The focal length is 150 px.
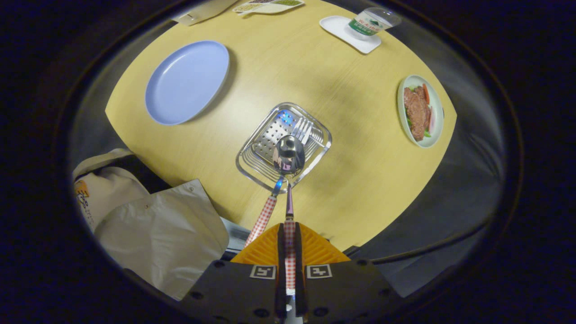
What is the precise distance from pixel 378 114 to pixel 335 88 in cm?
10.4

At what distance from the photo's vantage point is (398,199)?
1.082 ft

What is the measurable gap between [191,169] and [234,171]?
0.107 metres

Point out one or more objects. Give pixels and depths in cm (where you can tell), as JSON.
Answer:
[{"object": "fork", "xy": [306, 130]}, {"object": "pale cloth garment", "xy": [153, 225]}, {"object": "tabletop", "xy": [360, 180], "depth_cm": 29.5}, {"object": "cup", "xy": [371, 21]}]

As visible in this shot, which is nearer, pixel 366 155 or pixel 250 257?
pixel 250 257

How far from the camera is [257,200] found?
1.001 ft

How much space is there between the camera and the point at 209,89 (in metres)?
0.195

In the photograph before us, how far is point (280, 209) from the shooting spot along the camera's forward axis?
1.039 ft

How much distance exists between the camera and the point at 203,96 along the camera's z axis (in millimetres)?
199

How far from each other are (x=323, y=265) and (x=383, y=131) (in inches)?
11.59

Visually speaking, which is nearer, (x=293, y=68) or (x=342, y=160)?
(x=293, y=68)

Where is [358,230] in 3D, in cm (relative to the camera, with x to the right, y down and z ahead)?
(19.8, 20.9, 36.6)

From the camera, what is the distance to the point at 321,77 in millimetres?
209

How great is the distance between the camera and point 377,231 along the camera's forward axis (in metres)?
0.382

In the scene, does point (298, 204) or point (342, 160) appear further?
point (298, 204)

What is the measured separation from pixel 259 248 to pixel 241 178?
208 millimetres

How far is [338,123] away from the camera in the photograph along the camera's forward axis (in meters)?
0.245

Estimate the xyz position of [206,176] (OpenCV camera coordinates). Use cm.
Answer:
(-18.0, 1.9, 27.7)
